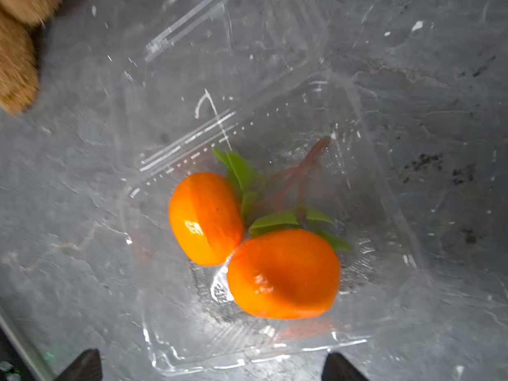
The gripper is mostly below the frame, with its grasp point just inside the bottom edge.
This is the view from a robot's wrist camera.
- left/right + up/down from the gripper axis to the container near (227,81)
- right: 0.3 inches, then up: 2.9 inches
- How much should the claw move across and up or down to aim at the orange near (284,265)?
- right: 1.3 inches, then up: 0.1 inches
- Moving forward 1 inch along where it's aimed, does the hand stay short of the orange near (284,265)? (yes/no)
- yes
